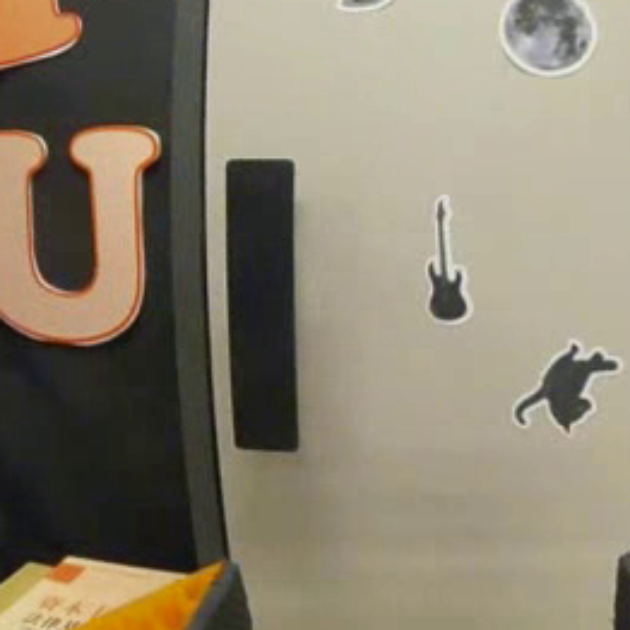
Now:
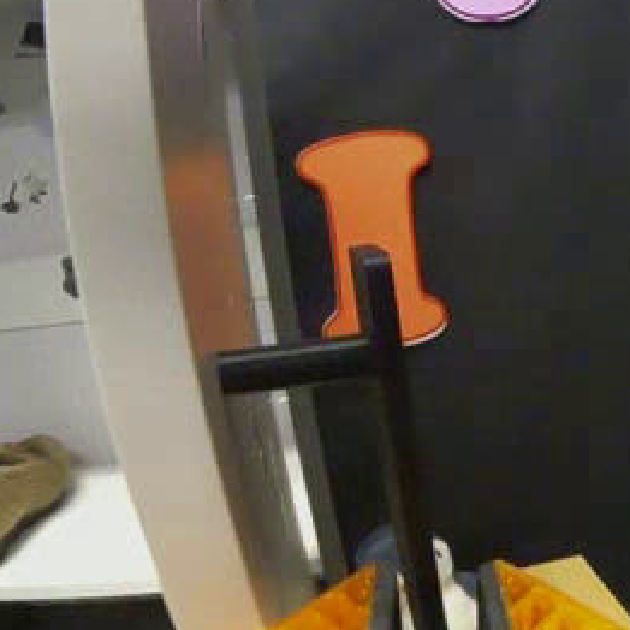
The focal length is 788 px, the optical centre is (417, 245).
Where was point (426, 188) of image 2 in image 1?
out of view
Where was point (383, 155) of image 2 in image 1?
out of view
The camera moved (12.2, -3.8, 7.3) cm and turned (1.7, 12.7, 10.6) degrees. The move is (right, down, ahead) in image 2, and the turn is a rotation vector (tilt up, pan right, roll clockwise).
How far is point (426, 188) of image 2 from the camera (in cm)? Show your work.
In image 1: out of view, so can't triangulate
Estimated depth ≈ 95.7 cm
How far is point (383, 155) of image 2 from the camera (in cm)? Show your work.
In image 1: out of view, so can't triangulate
Estimated depth ≈ 94.5 cm
